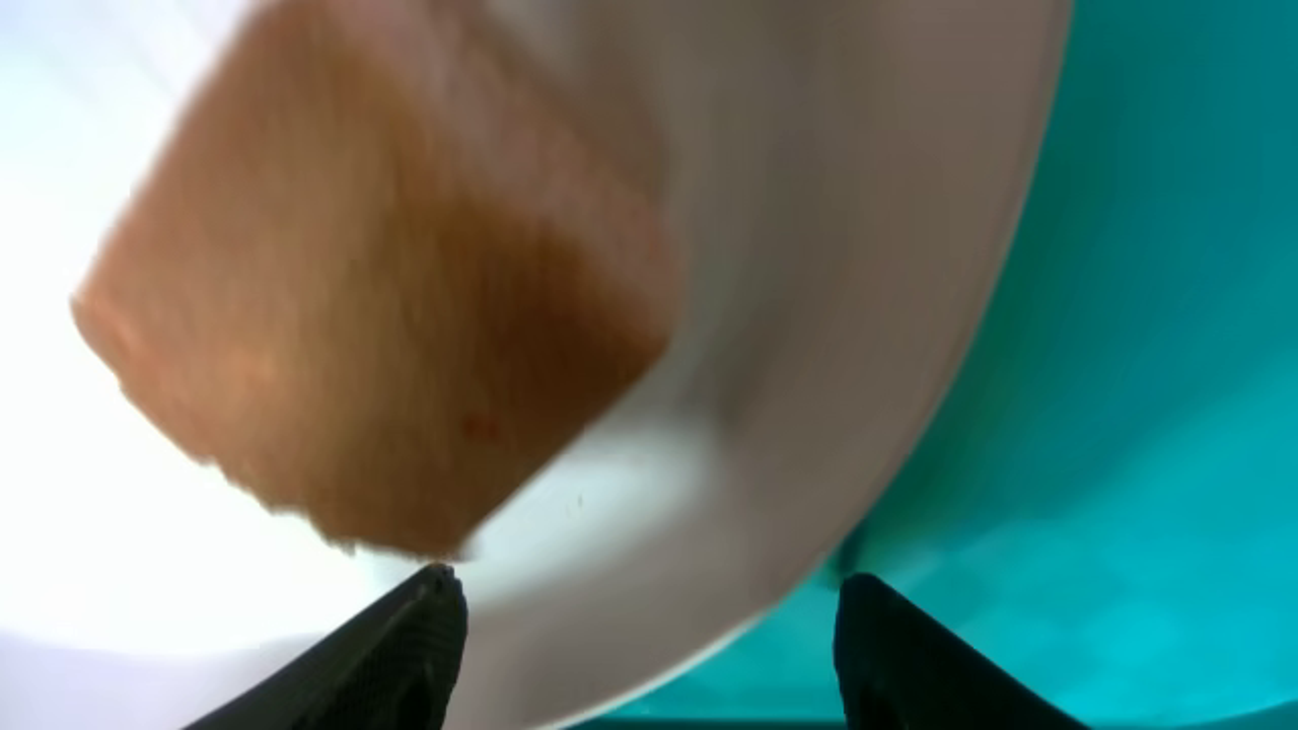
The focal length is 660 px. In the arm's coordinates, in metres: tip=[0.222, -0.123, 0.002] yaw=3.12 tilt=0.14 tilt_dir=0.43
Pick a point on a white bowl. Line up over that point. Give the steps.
White bowl: at (840, 112)
Where the gripper would land: (646, 585)
Gap right in the picture ≈ 0.020 m
Gap up in the picture ≈ 0.066 m
Picture right, in the arm's axes = (cos(yaw), sin(yaw)) = (cos(3.12), sin(3.12)) = (-1.000, 0.022)
Picture up, in the arm's axes = (-sin(yaw), cos(yaw)) = (-0.022, -1.000)
Move = gap right × picture right + gap up × picture up = 0.020 × (-1.000, 0.022) + 0.066 × (-0.022, -1.000) = (-0.021, -0.066) m
Target = tip + move = (0.222, -0.123) + (-0.021, -0.066) = (0.201, -0.189) m
Distance to move = √((-0.021)² + (-0.066)²) = 0.069 m
Lined up to begin with (within 0.02 m)? 0.069 ≥ 0.02, so no
